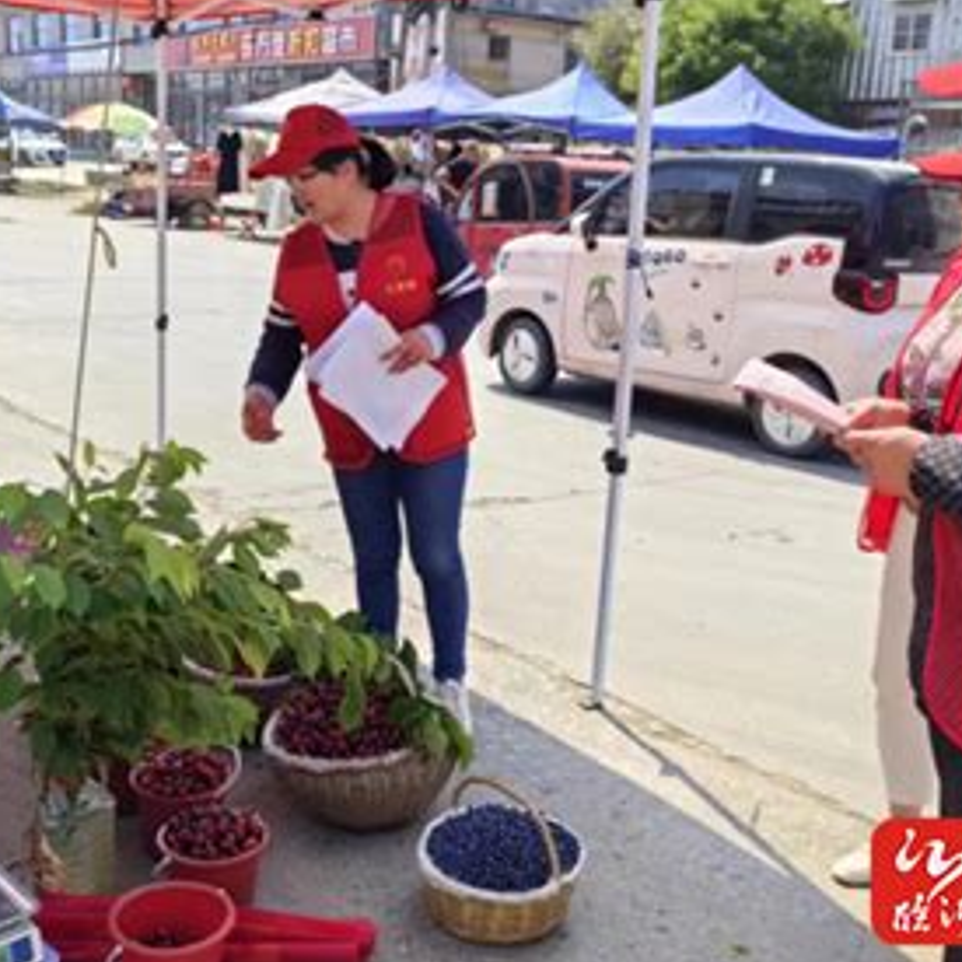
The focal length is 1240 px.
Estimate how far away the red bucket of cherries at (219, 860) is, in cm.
275.4
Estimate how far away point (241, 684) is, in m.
3.371
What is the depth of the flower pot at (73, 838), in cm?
265.6
